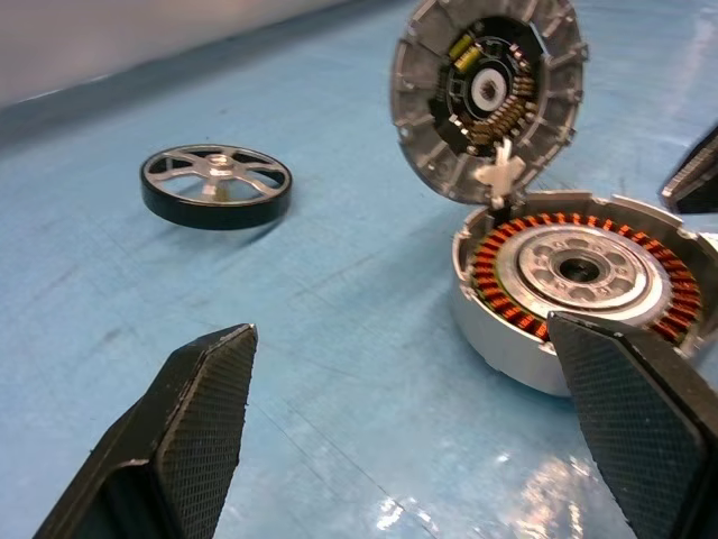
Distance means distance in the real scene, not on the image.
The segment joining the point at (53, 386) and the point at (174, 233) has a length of 109 millimeters.
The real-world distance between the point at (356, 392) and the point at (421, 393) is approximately 25 millimeters.
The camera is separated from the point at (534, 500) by 137 millimeters.
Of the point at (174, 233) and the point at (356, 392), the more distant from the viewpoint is the point at (174, 233).
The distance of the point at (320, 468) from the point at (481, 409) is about 62 millimeters.
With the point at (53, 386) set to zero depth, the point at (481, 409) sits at -25 millimeters.
